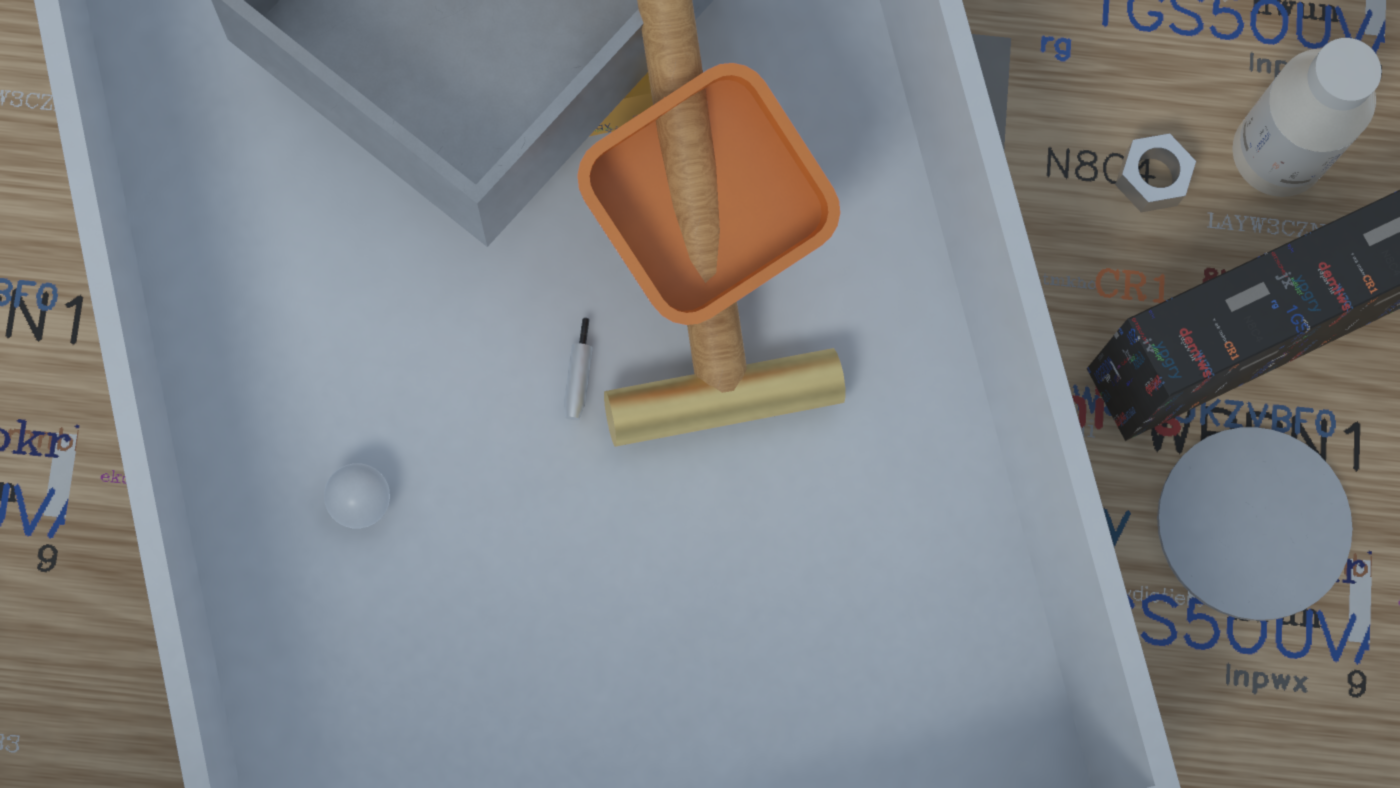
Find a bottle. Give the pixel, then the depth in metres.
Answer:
(1308, 117), 1.170 metres

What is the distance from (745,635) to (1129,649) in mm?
194

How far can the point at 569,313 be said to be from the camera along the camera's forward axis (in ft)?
3.997

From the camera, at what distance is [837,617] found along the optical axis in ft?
3.906

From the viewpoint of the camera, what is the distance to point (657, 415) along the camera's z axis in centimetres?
117.8

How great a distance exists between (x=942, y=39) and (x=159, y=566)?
0.416 metres

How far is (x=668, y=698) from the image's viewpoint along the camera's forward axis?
1177 millimetres

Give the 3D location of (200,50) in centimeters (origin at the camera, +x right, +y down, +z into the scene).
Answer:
(-24.2, -16.7, 123.9)

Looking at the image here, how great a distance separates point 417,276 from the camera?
121.8 centimetres

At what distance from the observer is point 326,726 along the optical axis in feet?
3.826

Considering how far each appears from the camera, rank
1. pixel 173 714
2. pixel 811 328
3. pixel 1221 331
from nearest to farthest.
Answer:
pixel 173 714 → pixel 1221 331 → pixel 811 328

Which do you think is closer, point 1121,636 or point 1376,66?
point 1121,636

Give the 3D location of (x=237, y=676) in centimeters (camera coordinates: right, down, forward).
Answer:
(-21.2, 12.9, 116.9)

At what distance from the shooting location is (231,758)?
114.7cm

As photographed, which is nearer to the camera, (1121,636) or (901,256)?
(1121,636)

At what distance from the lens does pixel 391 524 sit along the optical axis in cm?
119.0

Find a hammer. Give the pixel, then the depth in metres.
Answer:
(697, 216), 1.164 metres

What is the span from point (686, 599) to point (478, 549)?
0.327ft

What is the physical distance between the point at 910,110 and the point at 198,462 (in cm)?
38.2
